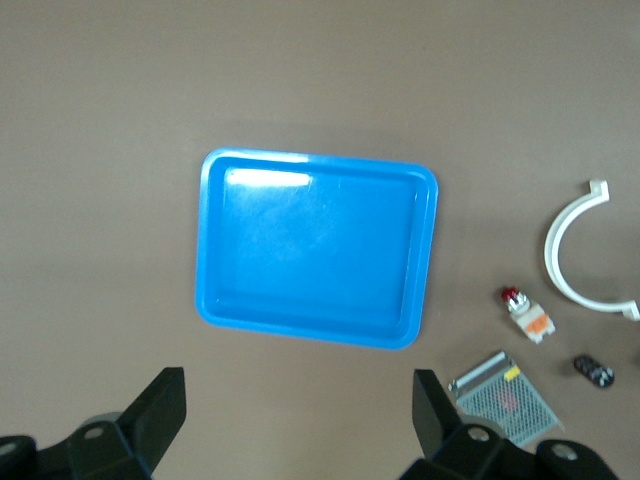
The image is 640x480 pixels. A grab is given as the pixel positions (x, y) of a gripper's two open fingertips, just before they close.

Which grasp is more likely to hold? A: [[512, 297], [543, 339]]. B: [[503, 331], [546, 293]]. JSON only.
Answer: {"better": "B", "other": "finger_hits_object"}

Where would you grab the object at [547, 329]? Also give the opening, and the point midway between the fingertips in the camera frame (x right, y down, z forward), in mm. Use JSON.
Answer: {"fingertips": [[506, 324], [539, 298]], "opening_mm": 58, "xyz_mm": [286, 96, 552]}

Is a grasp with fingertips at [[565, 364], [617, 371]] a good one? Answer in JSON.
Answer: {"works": true}

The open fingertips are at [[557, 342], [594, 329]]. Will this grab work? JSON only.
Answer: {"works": false, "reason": "misses"}

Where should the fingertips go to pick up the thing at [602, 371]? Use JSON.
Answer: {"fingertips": [[577, 380], [603, 355]]}

